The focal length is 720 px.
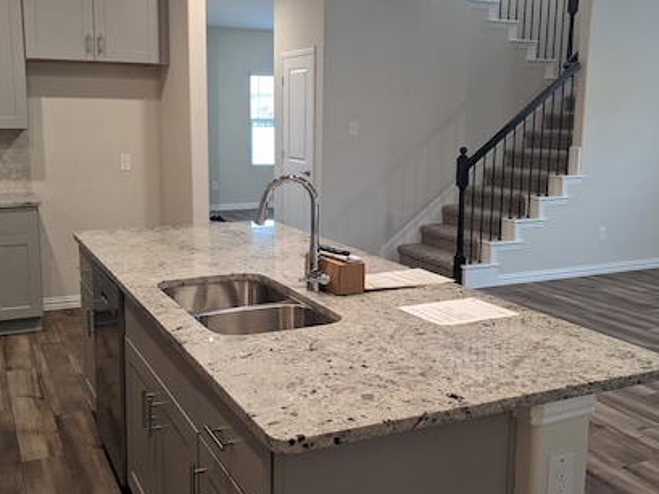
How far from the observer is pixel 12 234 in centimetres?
452

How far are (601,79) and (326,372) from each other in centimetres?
572

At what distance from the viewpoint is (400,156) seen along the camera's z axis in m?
6.71

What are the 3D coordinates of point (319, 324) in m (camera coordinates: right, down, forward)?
(-0.03, 0.24, 2.21)

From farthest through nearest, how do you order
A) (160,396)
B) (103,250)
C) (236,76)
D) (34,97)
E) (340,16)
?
(236,76) → (340,16) → (34,97) → (103,250) → (160,396)

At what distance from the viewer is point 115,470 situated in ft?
9.52

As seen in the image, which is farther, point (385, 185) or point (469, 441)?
point (385, 185)

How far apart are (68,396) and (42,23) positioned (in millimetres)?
2505

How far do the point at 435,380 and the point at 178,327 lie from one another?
711 millimetres

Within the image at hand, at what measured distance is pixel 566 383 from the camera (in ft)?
5.22

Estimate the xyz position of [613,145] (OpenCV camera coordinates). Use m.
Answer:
(2.57, -0.92, 6.67)

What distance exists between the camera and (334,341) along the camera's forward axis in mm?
1826

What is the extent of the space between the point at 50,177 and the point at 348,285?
3531 millimetres

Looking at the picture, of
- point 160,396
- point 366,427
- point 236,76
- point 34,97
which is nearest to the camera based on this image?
point 366,427

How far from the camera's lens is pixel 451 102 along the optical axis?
687cm

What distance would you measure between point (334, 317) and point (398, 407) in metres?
0.67

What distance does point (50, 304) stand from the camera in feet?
17.1

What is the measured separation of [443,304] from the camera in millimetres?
2206

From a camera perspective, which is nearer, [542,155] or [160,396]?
[160,396]

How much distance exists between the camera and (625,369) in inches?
66.3

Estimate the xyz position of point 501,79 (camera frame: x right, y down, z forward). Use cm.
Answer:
(169, -165, 715)

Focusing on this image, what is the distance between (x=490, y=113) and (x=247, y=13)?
3228 mm

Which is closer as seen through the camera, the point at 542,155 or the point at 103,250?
the point at 103,250
